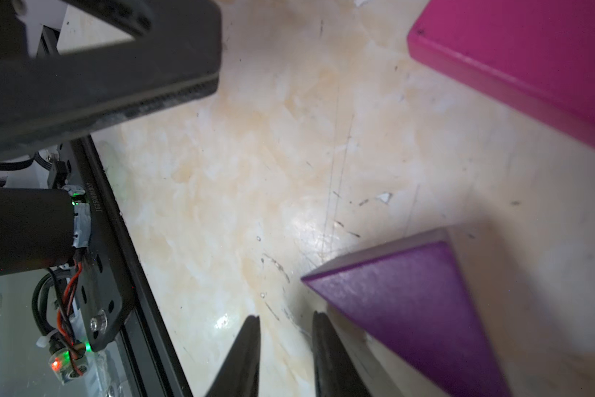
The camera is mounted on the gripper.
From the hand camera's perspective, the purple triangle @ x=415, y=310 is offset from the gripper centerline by 3.7 cm up.
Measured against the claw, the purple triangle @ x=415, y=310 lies right.
